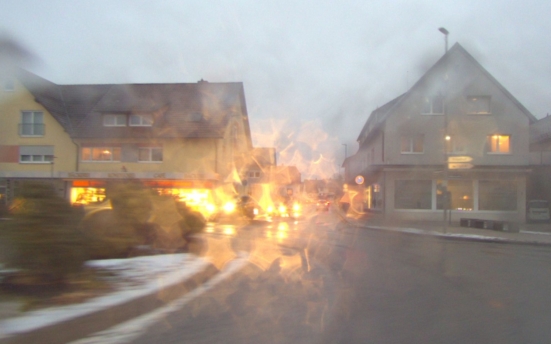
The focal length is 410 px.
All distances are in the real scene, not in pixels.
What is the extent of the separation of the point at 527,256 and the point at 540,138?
26378 mm

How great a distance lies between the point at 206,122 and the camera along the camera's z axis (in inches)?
1319

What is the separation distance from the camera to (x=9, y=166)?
114 ft

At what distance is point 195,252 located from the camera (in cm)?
800

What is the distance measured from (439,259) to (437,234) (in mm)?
6995

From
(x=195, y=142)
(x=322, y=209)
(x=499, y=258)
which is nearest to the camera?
(x=499, y=258)

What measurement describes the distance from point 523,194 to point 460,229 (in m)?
22.5

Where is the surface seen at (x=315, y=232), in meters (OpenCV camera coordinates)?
(1.66, 2.37, 16.42)

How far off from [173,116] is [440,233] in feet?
81.8

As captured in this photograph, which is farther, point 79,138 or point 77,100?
point 77,100

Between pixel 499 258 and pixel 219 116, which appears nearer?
pixel 499 258

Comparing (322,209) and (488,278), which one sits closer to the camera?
(488,278)

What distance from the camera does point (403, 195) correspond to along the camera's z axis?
29848 mm

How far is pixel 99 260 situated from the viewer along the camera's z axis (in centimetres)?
646

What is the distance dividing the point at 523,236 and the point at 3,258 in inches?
626

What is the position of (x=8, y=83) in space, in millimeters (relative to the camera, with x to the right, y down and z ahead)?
(-22130, -7005, 35166)

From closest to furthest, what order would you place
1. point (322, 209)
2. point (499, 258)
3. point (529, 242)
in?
point (499, 258) → point (529, 242) → point (322, 209)

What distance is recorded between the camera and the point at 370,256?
31.9 ft

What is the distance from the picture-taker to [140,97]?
1475 inches

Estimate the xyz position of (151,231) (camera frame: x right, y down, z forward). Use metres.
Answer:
(-2.41, 1.12, 8.00)

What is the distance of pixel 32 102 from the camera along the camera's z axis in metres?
34.9

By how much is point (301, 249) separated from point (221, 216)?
12597mm

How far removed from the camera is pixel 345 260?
894cm
